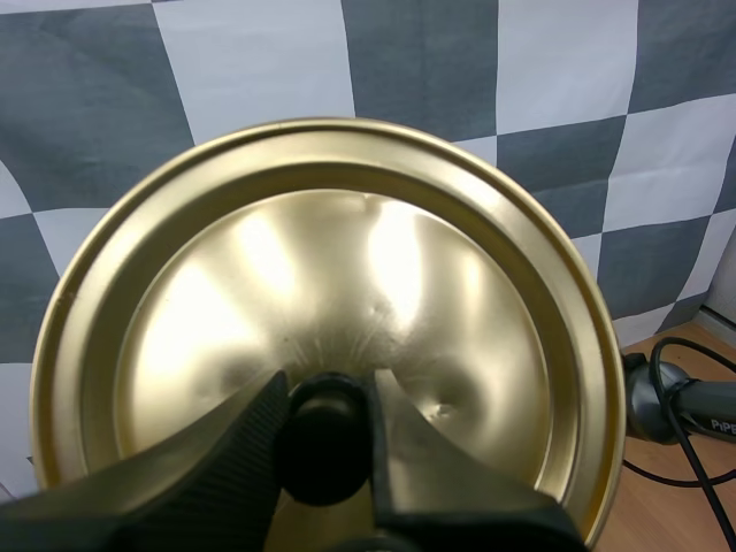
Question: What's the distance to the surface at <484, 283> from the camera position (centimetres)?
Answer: Roughly 15.3 cm.

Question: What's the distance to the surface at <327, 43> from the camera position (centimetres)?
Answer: Roughly 41.3 cm.

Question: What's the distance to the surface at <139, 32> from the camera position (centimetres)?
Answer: Roughly 36.8 cm.

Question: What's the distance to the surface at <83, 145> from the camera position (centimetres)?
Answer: Roughly 38.8 cm.

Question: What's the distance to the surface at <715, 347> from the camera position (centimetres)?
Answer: Roughly 71.6 cm.

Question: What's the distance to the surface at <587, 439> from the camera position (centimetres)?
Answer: Roughly 14.5 cm.

